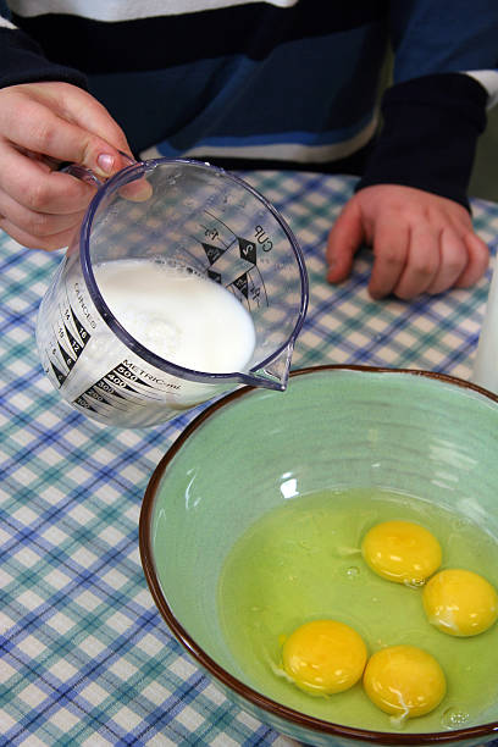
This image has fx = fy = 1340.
- How far does the camera sit from the measuring cup near <183, 239>? In cm, please.
= 61.5
- What's the actual width across the measuring cup near <183, 239>? In cm, please.
= 12.5
